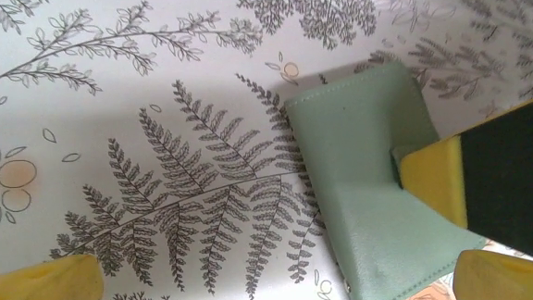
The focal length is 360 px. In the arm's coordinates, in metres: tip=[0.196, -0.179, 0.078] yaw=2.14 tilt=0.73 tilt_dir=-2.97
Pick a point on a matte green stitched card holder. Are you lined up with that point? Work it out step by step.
Matte green stitched card holder: at (394, 244)
Going straight down, the gripper lands at: (228, 247)
Offset right in the image ~ 0.075 m
Offset up in the image ~ -0.002 m
Image right, in the arm's axes = (cos(yaw), sin(yaw)) = (cos(2.14), sin(2.14)) = (-0.539, 0.842)
Image up, in the arm's axes = (-sin(yaw), cos(yaw)) = (-0.842, -0.539)
Move = offset right * image right + offset up * image up = 0.075 * (-0.539, 0.842) + (-0.002) * (-0.842, -0.539) = (-0.039, 0.064) m
Goal = tip + move = (0.196, -0.179) + (-0.039, 0.064) = (0.157, -0.115) m
Length of the move = sqrt((-0.039)**2 + 0.064**2) = 0.075 m
Lined up (within 0.02 m)? 0.075 >= 0.02, so no
